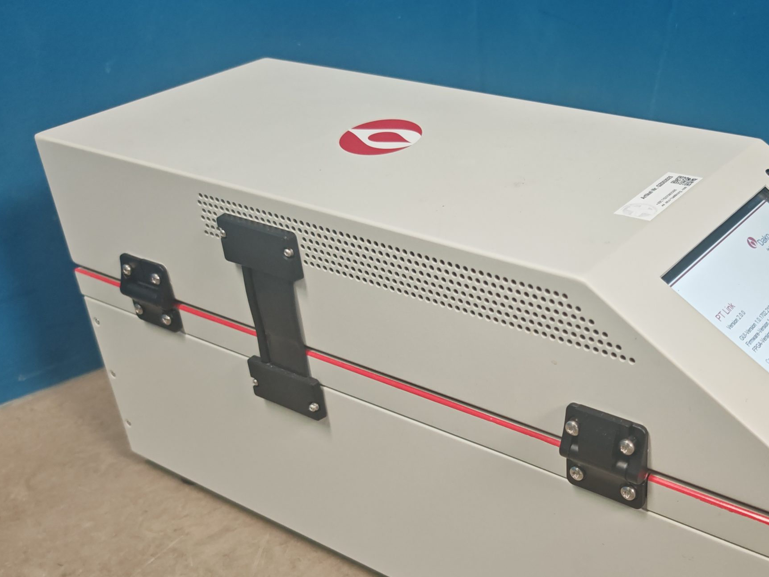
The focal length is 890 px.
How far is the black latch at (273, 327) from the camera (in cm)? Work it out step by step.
Opposite edges: (255, 221), (295, 411)
True span ~ 14.6 cm
Apparent span = sqrt((295 - 255)**2 + (411 - 221)**2) = 194 px
Distance = focal length * true span / apparent span = 890 * 14.6 / 194 = 67.0 cm
